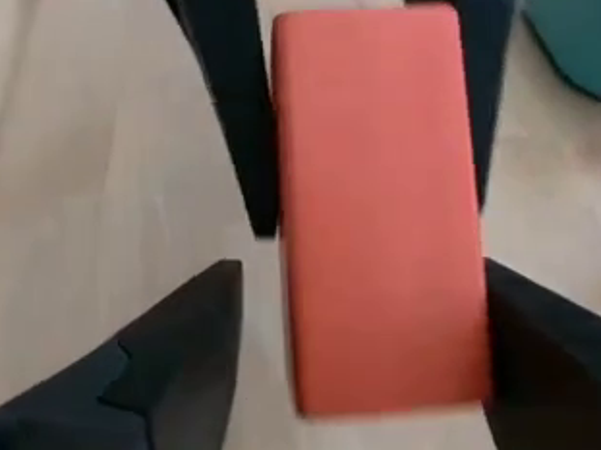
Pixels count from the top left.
* **gripper opening for the orange block located at (385,275):** 1.1 inches
* **camera-to-orange block located at (385,275) distance:** 3.6 inches
* **the orange block located at (385,275) long side:** 2.3 inches
